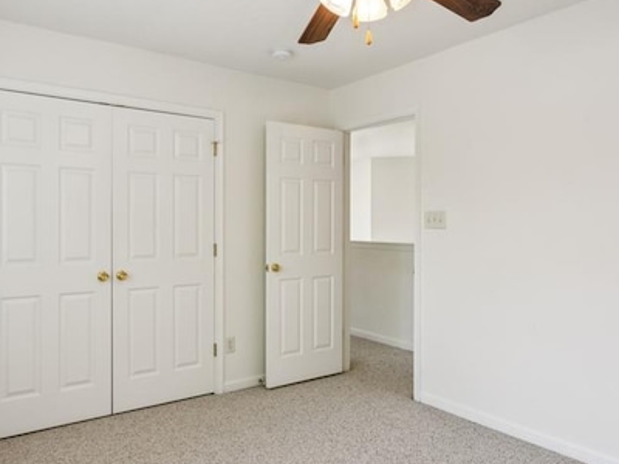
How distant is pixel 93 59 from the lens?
2.96 meters

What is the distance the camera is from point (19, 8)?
249 cm

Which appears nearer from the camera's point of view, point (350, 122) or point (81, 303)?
point (81, 303)

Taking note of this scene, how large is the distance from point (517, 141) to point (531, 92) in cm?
28

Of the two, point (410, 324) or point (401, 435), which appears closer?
point (401, 435)

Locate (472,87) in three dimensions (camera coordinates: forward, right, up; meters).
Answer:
(3.22, 1.01, 0.91)

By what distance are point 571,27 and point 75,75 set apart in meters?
2.83

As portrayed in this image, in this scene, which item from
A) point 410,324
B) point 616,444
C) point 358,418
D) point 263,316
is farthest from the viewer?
point 410,324

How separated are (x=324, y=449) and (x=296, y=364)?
115 cm

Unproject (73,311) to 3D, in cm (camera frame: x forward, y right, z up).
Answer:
(289, -146, -49)

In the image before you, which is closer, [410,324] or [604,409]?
[604,409]

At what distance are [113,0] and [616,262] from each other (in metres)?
2.88

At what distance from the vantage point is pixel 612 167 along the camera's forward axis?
2.63m

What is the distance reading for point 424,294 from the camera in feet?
11.5

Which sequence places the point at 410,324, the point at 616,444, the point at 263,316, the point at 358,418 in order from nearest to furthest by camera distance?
the point at 616,444
the point at 358,418
the point at 263,316
the point at 410,324

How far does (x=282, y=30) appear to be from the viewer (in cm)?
291

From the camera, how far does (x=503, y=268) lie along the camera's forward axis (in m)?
3.09

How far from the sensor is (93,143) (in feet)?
9.74

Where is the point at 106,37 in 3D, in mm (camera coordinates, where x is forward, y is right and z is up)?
(2939, -1273, 1211)

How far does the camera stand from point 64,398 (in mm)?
2857

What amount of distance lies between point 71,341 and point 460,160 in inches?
107

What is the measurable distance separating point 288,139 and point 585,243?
206 cm

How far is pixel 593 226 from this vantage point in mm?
2704
